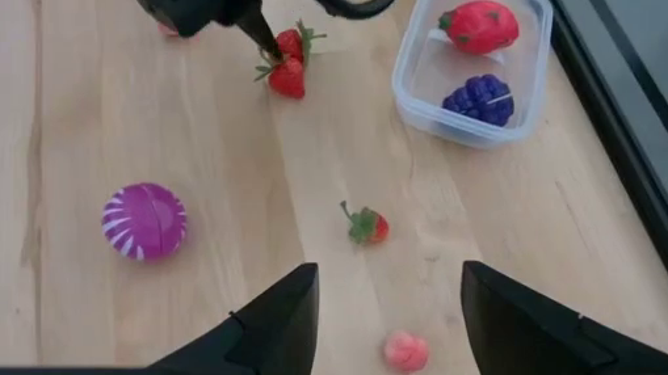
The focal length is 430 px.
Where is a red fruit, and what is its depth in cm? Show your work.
Position in the image: (480, 26)
Endpoints: (446, 27), (519, 27)
Size in the image = 519 - 446 = 73 px
Physical size ≈ 6.6 cm
Distance = focal length · physical size / size in the image = 430 · 6.6 / 73 = 38.9 cm
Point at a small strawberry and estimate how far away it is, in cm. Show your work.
Position in the image: (366, 224)
Endpoints: (351, 224), (382, 216)
Size in the image = √((382 - 351)² + (224 - 216)²) = 32 px
Physical size ≈ 2.6 cm
Distance = focal length · physical size / size in the image = 430 · 2.6 / 32 = 34.9 cm
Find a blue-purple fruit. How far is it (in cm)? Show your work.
Position in the image: (478, 97)
Endpoints: (458, 88), (514, 107)
Size in the image = √((514 - 458)² + (107 - 88)²) = 59 px
Physical size ≈ 4.9 cm
Distance = focal length · physical size / size in the image = 430 · 4.9 / 59 = 35.7 cm
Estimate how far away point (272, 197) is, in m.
0.34
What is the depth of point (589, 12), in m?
1.72
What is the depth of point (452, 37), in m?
0.40
